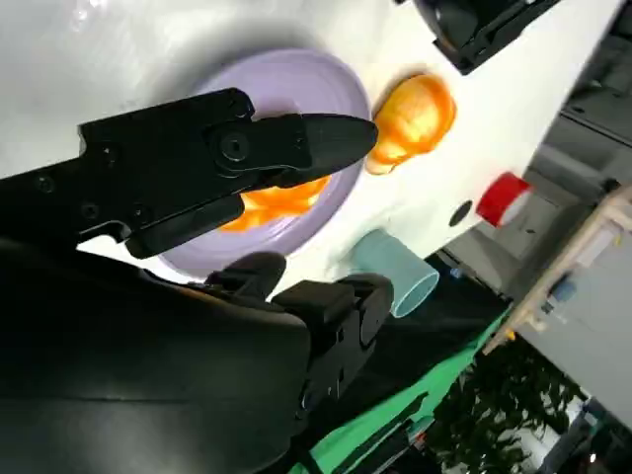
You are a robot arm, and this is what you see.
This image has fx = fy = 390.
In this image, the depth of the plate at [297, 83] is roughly 0.27 m.
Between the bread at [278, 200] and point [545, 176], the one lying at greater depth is point [545, 176].
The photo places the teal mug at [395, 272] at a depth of 0.46 m.
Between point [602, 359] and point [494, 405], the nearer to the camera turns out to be point [602, 359].
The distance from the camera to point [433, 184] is 0.53 m.
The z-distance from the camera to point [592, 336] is 2.05 m.
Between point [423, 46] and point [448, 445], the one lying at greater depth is point [448, 445].
